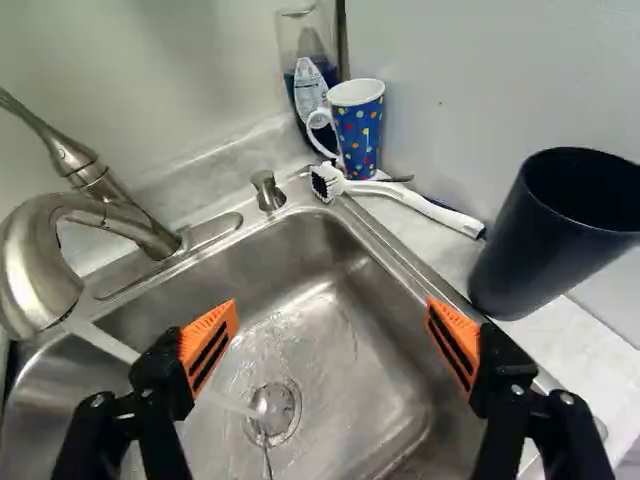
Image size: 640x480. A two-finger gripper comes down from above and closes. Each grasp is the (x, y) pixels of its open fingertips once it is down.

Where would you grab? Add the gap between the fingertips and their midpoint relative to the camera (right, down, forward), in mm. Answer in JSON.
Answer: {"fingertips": [[252, 196], [283, 184]], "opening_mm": 61, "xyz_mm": [-111, -106, 432]}

